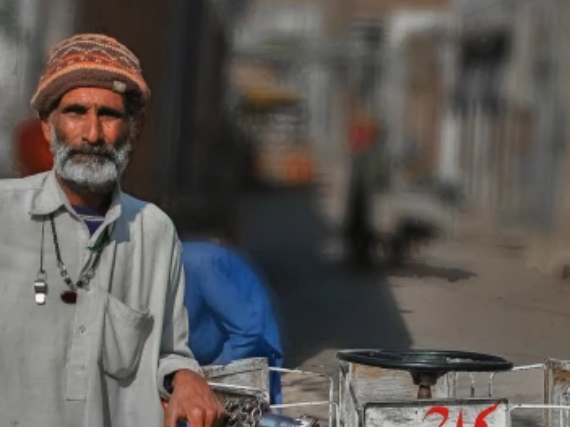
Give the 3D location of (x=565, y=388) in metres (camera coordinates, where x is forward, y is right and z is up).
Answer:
(3.56, 0.73, -0.46)

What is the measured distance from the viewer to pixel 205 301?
389 centimetres

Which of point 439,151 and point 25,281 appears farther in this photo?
point 439,151

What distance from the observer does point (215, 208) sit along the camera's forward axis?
36.6 feet

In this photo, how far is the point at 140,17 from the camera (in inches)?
372

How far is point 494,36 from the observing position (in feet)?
88.1

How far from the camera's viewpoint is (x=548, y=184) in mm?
21559

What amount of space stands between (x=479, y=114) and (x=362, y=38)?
14.5m

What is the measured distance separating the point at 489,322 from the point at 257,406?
1568mm

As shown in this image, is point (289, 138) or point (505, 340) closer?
point (505, 340)

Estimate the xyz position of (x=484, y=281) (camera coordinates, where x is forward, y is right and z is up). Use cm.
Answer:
(470, 68, -23)

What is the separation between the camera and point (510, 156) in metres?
25.4

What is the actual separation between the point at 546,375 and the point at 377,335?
0.68 m

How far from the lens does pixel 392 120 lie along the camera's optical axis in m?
41.1

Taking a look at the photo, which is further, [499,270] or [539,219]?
[539,219]

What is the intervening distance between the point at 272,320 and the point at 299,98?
36990mm

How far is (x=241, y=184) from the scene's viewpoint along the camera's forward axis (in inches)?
1168

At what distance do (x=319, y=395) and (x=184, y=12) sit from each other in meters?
10.5

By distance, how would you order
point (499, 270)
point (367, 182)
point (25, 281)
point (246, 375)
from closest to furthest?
point (25, 281)
point (246, 375)
point (499, 270)
point (367, 182)

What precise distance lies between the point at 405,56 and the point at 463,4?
6551mm

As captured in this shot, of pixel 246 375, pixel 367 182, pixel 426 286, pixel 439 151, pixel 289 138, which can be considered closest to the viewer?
pixel 246 375

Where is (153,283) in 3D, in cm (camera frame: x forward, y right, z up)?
(286, -27, -14)

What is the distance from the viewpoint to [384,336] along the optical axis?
4247 mm
